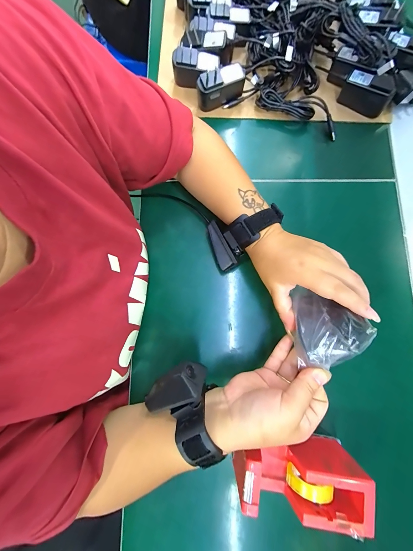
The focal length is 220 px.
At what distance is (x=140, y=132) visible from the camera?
22.8cm

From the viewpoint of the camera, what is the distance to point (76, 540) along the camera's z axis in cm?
45.8

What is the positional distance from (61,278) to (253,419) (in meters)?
0.197

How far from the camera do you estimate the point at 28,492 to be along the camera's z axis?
6.25 inches

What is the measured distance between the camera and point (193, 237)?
0.329 m

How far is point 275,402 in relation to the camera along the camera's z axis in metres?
0.192

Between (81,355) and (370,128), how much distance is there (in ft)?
1.701

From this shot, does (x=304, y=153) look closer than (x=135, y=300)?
No

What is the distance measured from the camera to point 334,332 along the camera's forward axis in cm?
20.2

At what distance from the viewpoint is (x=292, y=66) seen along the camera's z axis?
1.071 feet

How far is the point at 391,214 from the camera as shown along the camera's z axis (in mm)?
340

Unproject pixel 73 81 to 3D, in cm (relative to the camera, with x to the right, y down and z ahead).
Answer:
(-9.7, -14.3, 16.9)

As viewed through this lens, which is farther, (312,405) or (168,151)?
(168,151)

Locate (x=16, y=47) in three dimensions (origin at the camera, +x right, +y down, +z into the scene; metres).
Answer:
(-0.118, -0.142, 0.144)

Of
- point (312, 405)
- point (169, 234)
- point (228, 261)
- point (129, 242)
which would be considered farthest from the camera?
point (169, 234)

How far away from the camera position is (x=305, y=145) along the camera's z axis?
36.4 cm

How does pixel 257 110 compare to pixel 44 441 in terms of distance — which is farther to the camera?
pixel 257 110

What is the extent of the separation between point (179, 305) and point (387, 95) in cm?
42.9

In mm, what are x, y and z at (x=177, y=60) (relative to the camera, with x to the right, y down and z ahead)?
(-42, -318, 335)

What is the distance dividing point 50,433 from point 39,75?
0.265 metres

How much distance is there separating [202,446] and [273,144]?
0.418 meters

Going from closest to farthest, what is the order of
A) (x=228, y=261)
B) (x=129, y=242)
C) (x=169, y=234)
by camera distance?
(x=129, y=242) → (x=228, y=261) → (x=169, y=234)

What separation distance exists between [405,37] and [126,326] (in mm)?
575
